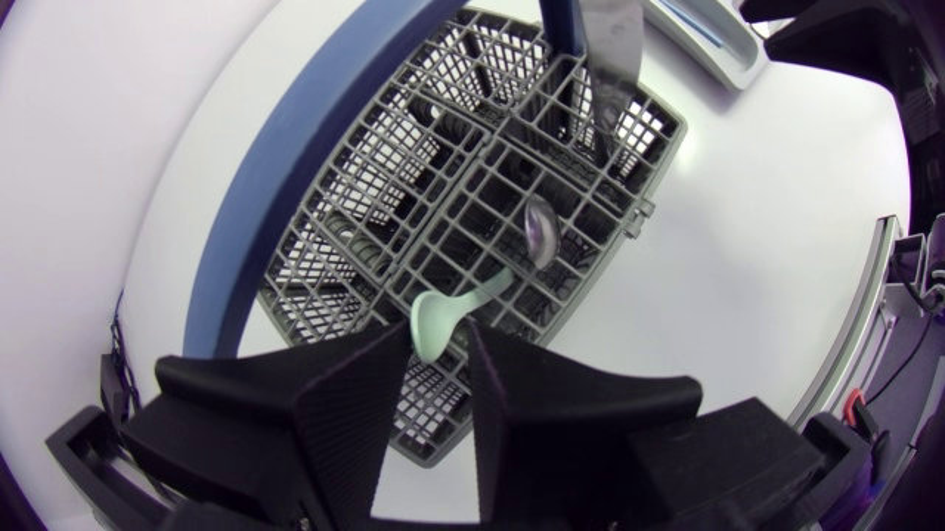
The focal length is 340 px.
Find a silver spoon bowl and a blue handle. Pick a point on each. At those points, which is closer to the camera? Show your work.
Silver spoon bowl: at (542, 233), depth ≈ 11.8 cm
Blue handle: at (282, 193), depth ≈ 5.6 cm
Comparison: 5.6 < 11.8
Answer: blue handle
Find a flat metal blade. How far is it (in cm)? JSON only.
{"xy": [613, 46], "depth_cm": 8.4}
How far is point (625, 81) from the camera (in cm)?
10.1
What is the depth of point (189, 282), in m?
0.369
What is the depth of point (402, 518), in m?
0.258
